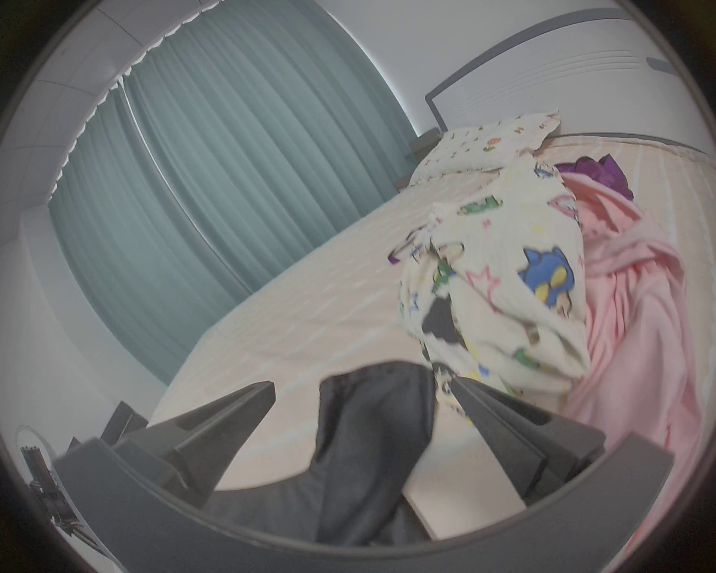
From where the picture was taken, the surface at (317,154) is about 112 cm away.
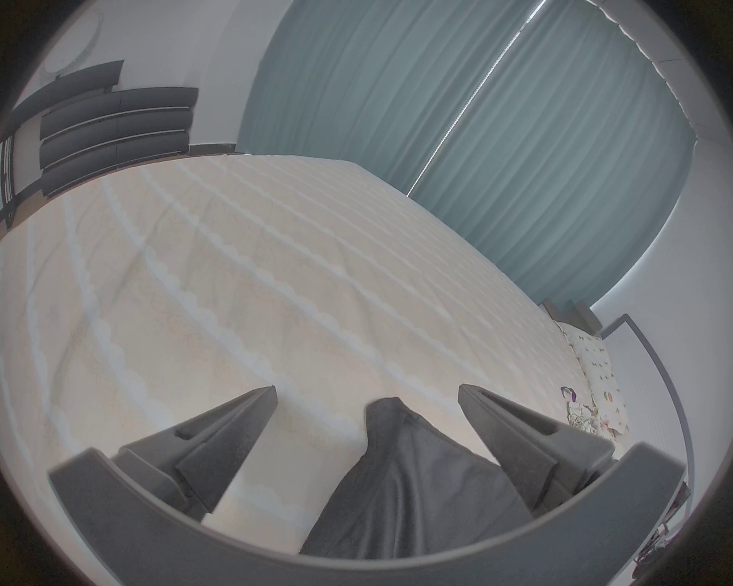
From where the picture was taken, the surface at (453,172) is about 104 cm away.
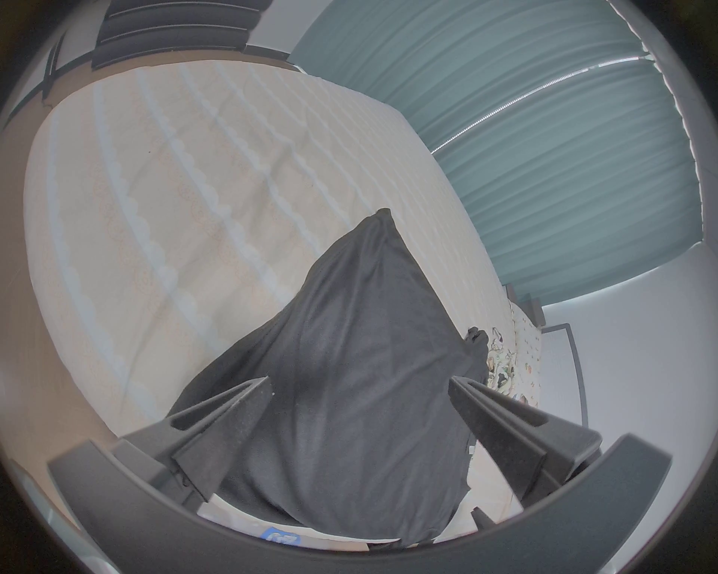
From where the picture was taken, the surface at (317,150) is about 29 cm away.
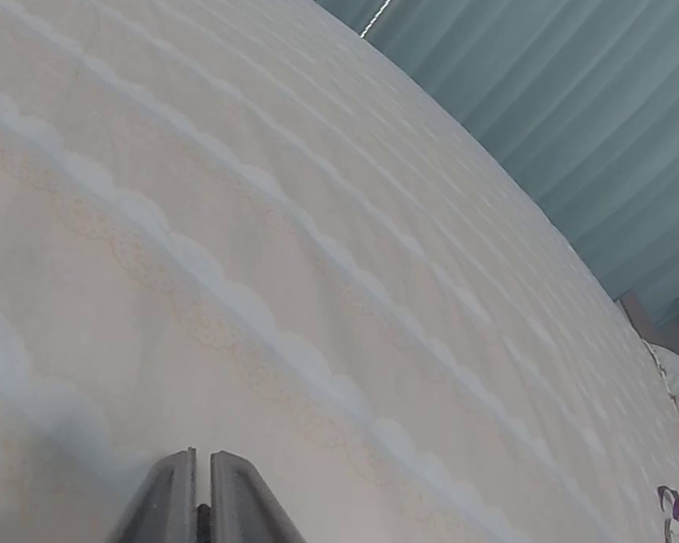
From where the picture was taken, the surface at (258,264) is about 17 cm away.
